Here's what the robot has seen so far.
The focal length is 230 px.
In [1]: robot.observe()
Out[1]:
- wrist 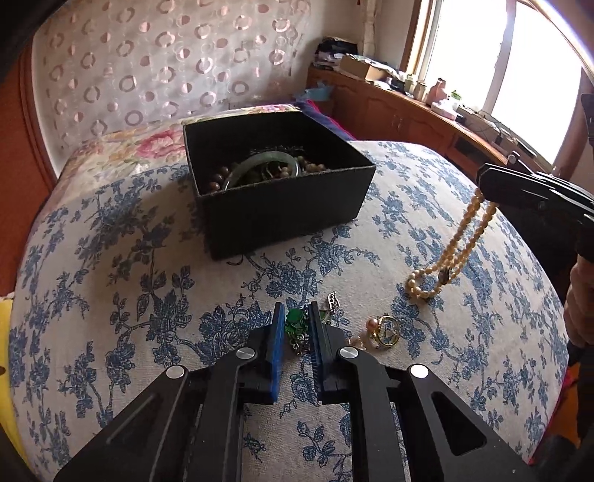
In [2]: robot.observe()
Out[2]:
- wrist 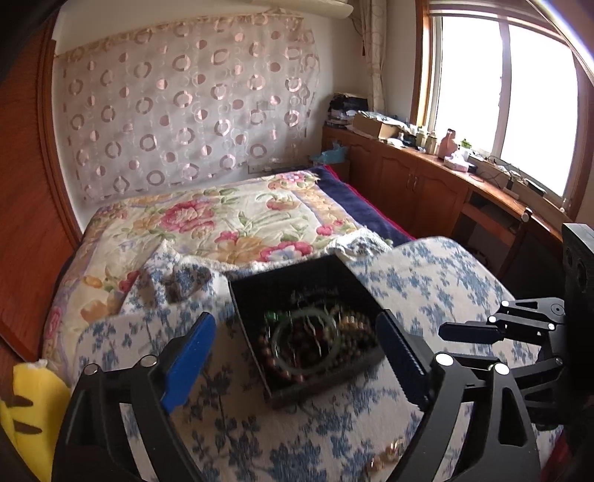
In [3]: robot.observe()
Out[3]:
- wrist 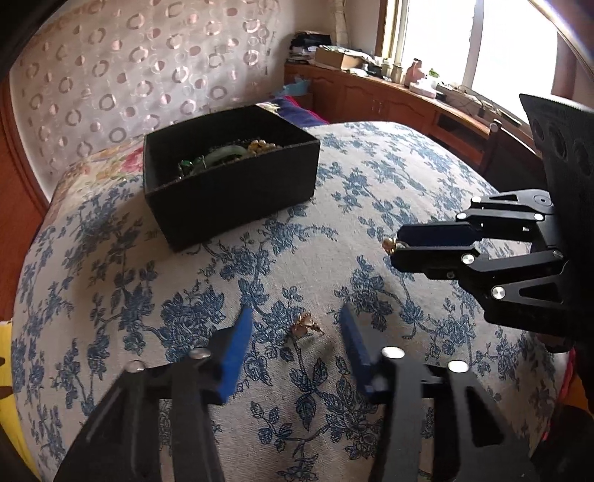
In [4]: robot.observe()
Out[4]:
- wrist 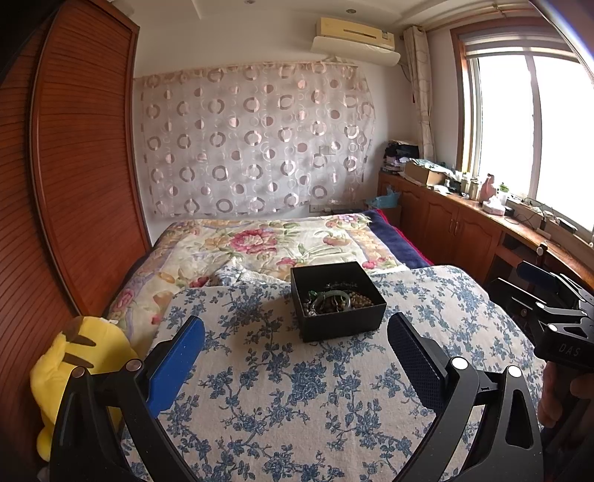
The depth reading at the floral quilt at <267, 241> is 126.9 cm.
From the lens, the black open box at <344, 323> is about 31.6 cm away.
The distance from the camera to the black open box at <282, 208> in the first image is 14.3 cm.
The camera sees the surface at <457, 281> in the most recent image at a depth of 44.1 cm.
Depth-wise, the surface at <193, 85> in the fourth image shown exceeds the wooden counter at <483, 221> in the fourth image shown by 45.2 cm.
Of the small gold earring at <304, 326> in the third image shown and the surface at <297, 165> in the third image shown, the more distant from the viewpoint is the surface at <297, 165> in the third image shown.
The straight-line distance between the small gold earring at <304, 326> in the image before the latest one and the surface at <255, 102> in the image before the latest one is 220.9 cm.
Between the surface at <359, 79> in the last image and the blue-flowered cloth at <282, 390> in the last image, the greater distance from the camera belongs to the surface at <359, 79> in the last image.
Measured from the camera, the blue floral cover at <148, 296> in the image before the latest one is 13.1 cm away.
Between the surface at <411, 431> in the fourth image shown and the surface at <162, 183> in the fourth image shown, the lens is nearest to the surface at <411, 431> in the fourth image shown.
